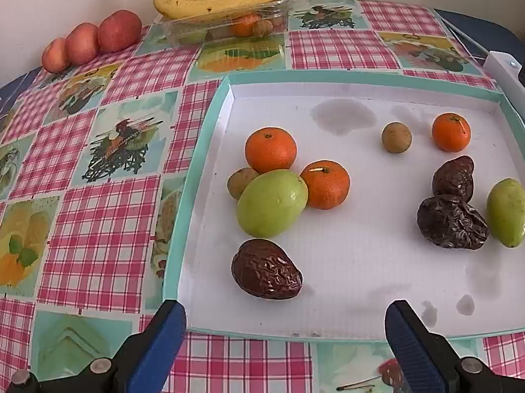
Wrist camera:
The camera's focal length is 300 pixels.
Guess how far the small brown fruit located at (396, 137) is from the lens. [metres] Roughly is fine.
approx. 0.23 m
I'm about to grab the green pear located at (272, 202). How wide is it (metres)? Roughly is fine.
approx. 0.04 m
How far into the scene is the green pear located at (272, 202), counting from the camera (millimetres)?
approx. 188 mm
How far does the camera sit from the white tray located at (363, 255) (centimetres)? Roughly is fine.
approx. 20 cm
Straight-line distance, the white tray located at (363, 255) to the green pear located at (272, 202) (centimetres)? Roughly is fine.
approx. 7 cm
